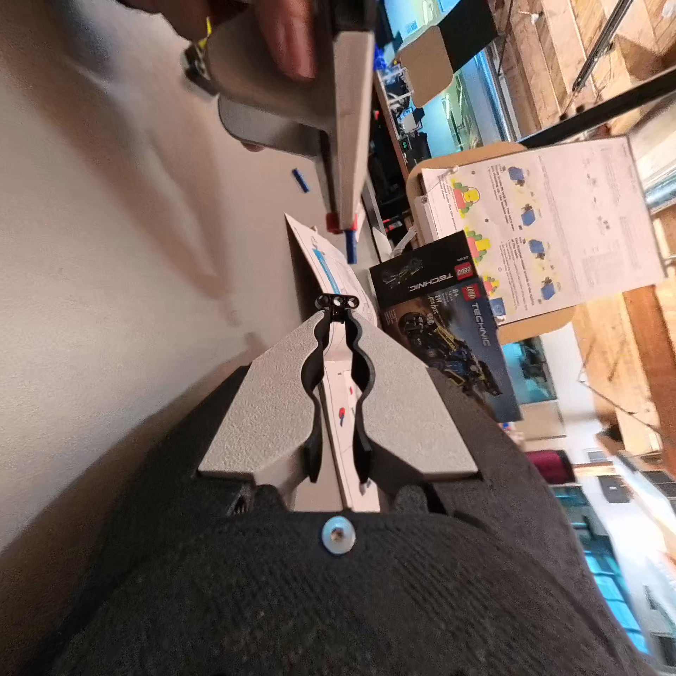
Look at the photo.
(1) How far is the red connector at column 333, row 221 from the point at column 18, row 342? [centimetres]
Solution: 11.6 cm.
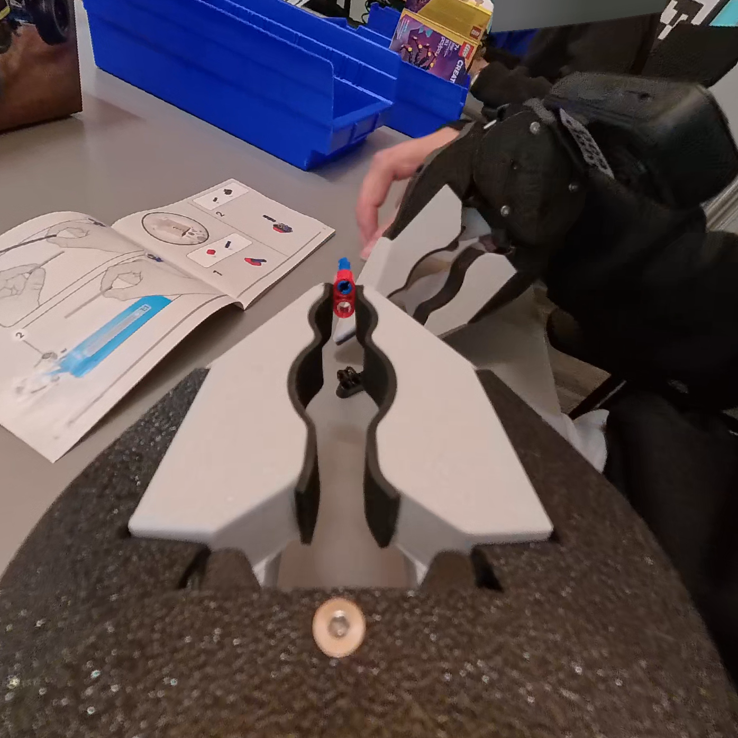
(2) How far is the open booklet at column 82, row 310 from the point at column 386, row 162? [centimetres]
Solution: 18.8 cm.
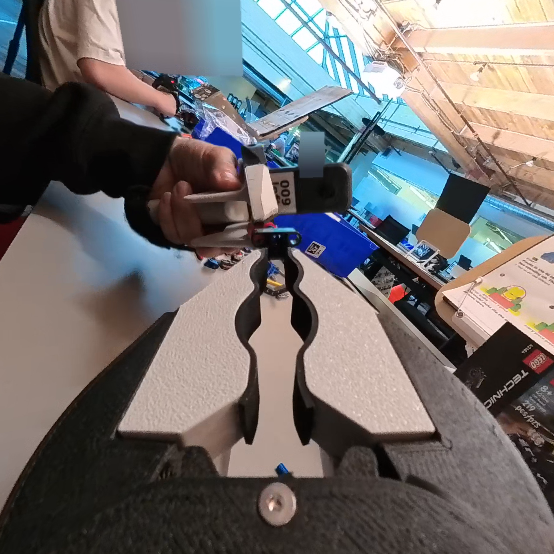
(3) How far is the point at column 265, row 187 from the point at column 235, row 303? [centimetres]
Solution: 11.1 cm.
